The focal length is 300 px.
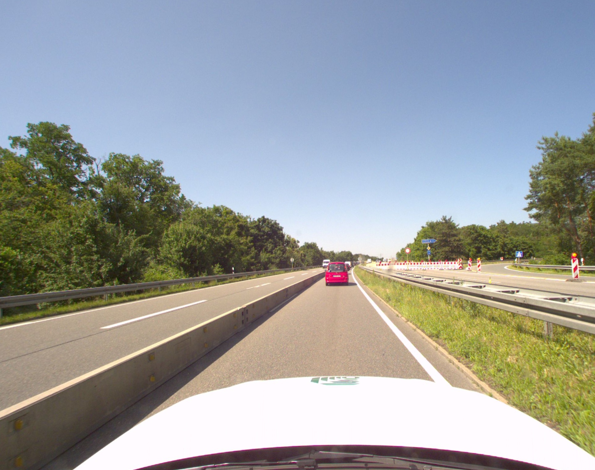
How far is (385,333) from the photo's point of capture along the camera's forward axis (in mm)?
6074

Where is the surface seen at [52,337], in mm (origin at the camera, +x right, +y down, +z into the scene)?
(-5444, 2309, 7225)

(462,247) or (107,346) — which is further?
(462,247)

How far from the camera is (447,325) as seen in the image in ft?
18.7

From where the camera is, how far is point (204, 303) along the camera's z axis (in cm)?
1270

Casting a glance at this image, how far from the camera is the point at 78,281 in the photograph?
17.7 m

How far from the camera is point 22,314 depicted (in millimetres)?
10409

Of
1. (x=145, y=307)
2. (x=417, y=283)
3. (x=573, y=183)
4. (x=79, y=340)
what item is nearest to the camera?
(x=79, y=340)

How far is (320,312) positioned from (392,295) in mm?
2932

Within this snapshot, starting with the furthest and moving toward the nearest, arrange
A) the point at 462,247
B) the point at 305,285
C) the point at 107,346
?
the point at 462,247 → the point at 305,285 → the point at 107,346

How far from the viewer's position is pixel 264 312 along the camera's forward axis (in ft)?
30.5

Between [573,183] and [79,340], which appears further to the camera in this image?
[573,183]

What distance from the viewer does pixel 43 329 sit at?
839 cm

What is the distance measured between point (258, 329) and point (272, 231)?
61.0 meters

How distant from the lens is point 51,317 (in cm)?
1029

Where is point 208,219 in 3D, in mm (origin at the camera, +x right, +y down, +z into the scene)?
(-10829, -1766, 39230)

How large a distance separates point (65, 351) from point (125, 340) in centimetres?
94

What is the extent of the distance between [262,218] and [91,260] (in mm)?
49062

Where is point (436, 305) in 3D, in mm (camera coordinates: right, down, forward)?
(3848, 1902, 7737)

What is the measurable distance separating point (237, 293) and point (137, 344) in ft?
34.2

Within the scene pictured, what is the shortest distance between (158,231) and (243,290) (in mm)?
32148

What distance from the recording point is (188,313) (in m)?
10.1

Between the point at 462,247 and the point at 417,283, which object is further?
the point at 462,247
